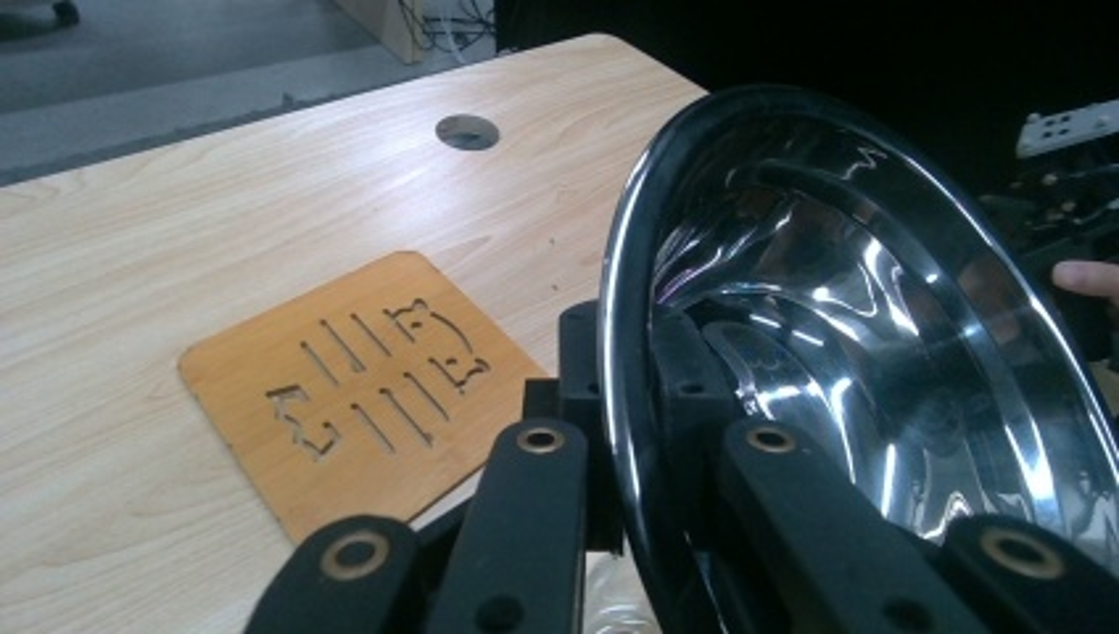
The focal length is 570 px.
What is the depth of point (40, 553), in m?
0.217
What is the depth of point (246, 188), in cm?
36.3
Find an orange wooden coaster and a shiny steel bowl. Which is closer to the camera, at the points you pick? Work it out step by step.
Orange wooden coaster: pixel (360, 389), depth ≈ 28.2 cm
Shiny steel bowl: pixel (798, 233), depth ≈ 18.2 cm
Depths: 18.2 < 28.2
Closer: shiny steel bowl
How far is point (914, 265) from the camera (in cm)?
18.4
